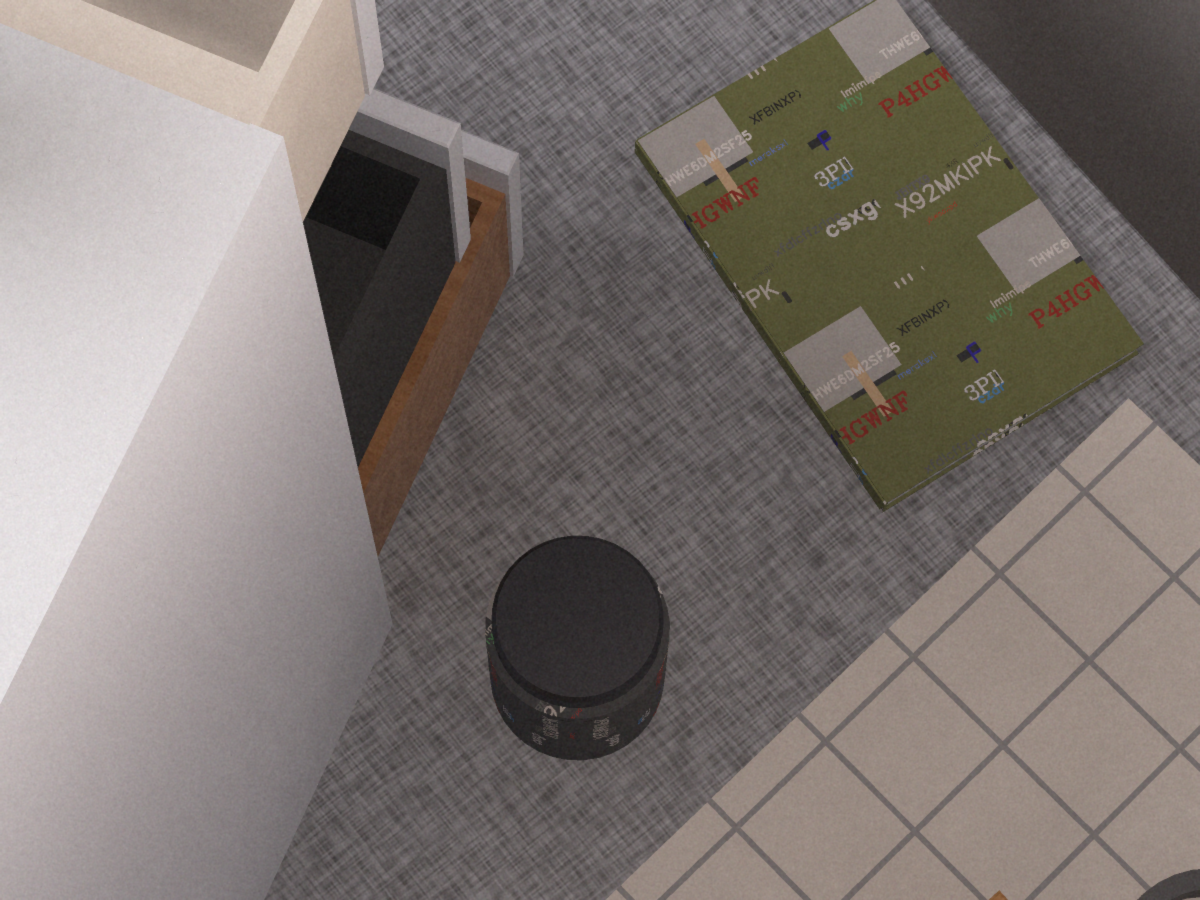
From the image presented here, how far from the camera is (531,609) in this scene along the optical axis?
142.1 centimetres

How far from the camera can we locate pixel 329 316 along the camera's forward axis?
1.41m

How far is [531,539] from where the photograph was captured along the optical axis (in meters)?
1.55

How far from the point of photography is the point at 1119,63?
6.835ft

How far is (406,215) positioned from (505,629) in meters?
0.21

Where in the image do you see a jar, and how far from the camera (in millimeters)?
(577,647), 1416 millimeters

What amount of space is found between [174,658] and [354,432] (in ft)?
0.87

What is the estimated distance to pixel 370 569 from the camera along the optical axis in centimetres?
141.8

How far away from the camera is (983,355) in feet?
5.13

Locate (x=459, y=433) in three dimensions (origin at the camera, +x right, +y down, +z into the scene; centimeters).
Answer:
(-6.9, -0.8, 156.8)

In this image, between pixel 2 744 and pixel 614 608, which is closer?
pixel 2 744

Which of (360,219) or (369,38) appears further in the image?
(360,219)

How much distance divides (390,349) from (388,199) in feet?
0.21

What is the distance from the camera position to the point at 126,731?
1.08m

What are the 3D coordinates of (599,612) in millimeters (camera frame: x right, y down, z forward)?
(0, 72, 1421)

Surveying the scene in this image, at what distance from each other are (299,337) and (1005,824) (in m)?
0.55

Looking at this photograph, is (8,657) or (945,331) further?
(945,331)

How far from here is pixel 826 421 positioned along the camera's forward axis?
155.7 cm
